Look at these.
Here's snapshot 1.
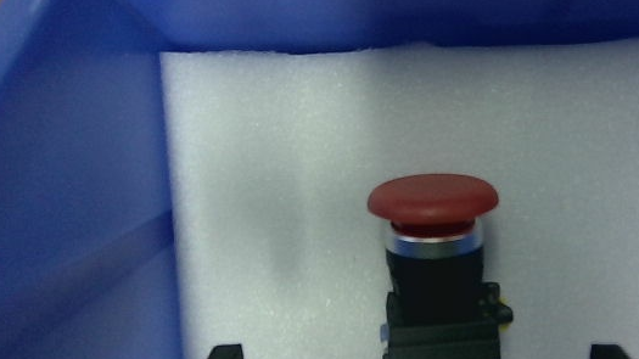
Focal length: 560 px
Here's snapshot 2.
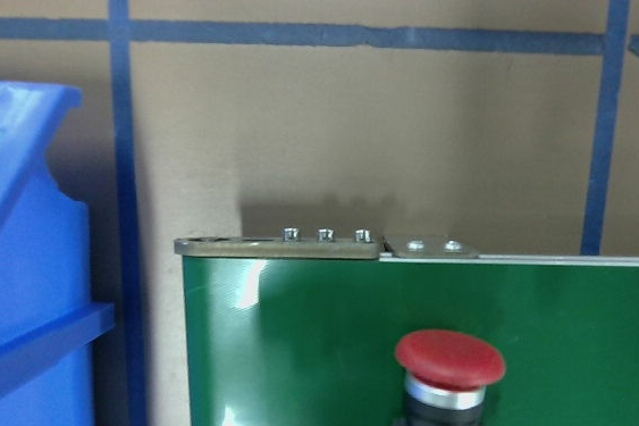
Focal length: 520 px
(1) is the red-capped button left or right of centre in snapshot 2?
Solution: Right.
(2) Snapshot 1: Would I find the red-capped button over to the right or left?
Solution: Right.
